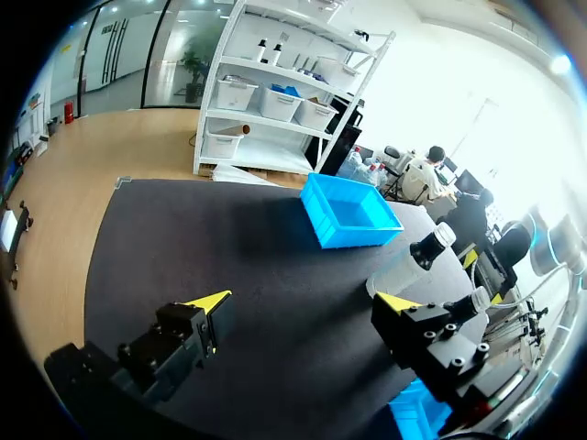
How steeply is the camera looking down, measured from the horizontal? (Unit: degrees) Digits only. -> 42
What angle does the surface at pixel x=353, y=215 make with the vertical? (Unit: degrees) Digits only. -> 89
